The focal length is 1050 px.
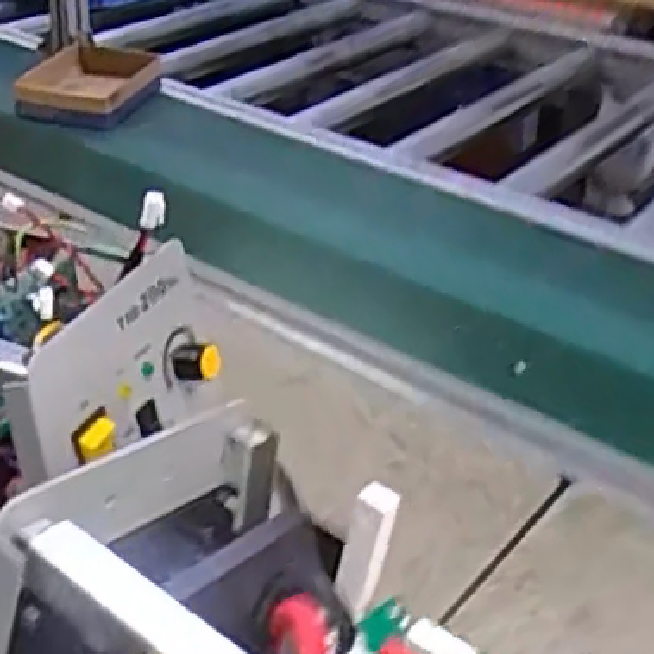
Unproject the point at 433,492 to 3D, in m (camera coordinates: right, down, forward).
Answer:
(0.071, 0.111, 0.743)

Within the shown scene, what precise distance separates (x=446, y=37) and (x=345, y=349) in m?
1.073

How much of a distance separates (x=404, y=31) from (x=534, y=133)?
14.55 inches

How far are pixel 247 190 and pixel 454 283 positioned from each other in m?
0.311

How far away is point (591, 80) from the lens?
1.611 m

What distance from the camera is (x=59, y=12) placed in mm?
1695

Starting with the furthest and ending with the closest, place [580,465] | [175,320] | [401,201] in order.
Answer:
1. [401,201]
2. [580,465]
3. [175,320]

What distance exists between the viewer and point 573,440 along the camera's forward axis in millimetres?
809

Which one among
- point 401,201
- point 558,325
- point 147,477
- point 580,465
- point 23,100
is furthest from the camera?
point 23,100

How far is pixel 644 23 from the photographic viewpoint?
7.801 ft

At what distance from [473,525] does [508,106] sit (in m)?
0.866

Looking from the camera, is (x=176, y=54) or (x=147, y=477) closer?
(x=147, y=477)

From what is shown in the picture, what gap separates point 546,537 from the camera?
71.4cm

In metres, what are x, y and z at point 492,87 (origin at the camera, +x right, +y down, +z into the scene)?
(0.236, -0.345, 1.503)

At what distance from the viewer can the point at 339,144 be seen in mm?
1265

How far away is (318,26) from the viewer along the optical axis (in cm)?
178.0

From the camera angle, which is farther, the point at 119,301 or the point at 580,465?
the point at 580,465

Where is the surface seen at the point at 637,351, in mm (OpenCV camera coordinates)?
(267, 18, 951)

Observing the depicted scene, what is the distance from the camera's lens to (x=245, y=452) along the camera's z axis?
41.8 cm

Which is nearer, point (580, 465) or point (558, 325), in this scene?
point (580, 465)

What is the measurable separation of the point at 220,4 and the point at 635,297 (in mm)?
1119

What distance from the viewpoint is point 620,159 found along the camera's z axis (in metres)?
1.826

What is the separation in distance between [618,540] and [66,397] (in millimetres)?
413
